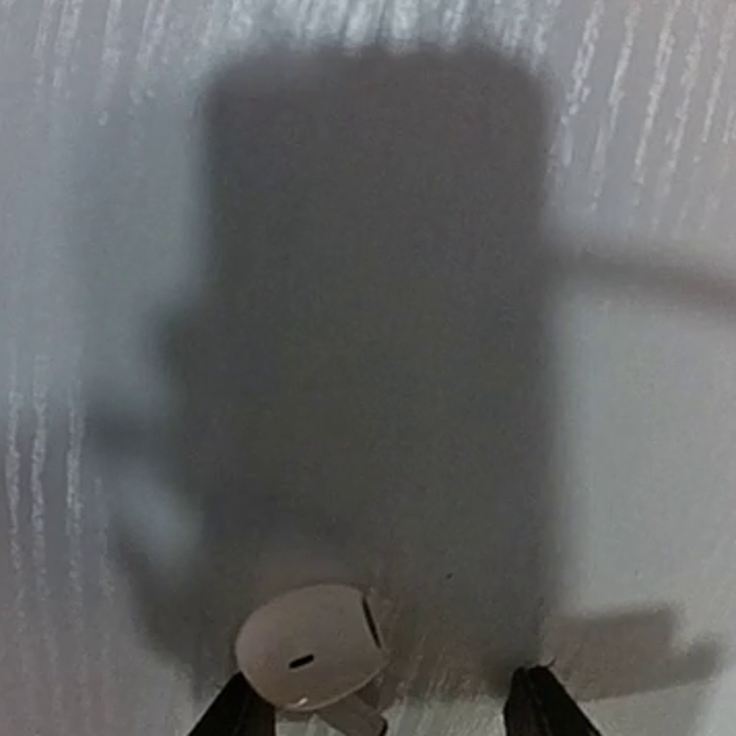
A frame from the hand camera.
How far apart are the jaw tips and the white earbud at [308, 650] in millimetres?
19
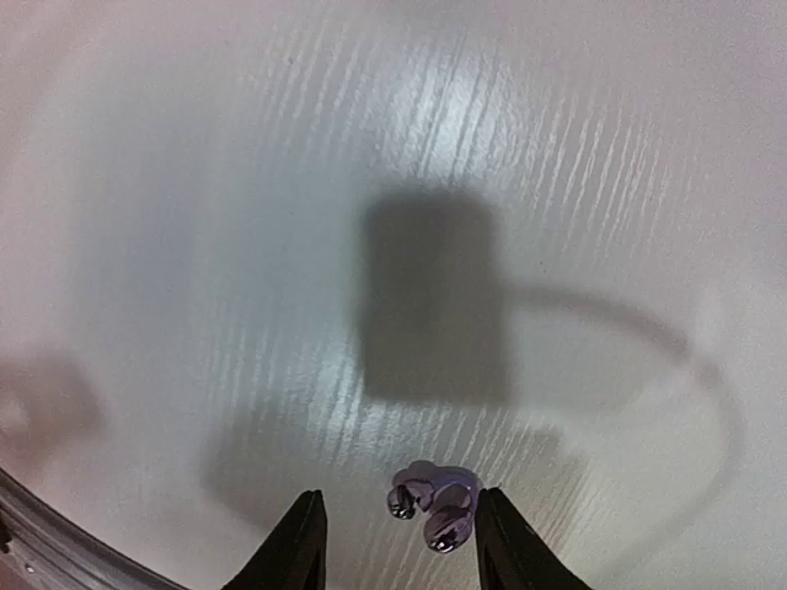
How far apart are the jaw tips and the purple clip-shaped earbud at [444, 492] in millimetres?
49
